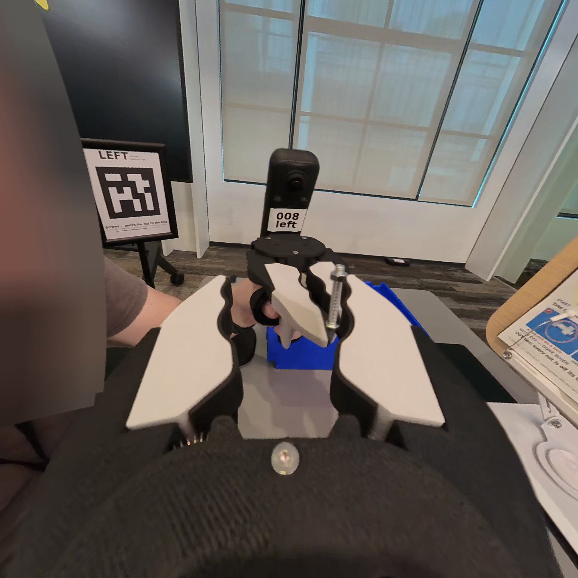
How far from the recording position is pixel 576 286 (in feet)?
1.082

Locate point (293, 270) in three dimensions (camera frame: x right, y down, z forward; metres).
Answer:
(0.004, -0.016, 0.209)

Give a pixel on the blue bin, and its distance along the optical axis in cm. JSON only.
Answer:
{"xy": [300, 353], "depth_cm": 44.8}

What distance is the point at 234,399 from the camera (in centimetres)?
7.5

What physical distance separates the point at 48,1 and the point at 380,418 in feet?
5.805

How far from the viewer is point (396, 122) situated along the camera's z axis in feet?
8.324

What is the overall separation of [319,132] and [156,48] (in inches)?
73.84

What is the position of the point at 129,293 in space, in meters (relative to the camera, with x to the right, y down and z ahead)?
(-0.243, 0.008, 0.371)

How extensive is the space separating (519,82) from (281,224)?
3697 millimetres

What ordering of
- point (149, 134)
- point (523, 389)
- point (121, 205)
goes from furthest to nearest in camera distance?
point (149, 134)
point (121, 205)
point (523, 389)

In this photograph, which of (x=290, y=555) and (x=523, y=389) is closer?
(x=290, y=555)

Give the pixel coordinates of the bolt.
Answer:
[337,300]

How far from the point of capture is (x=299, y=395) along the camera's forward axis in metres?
0.427

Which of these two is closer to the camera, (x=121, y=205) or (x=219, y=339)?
(x=219, y=339)

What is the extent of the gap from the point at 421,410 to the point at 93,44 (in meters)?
1.676

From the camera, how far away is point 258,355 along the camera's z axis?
50.1 centimetres

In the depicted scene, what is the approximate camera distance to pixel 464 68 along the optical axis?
7.669ft

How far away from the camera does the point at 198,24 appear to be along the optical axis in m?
2.095

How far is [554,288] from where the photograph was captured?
1.151ft
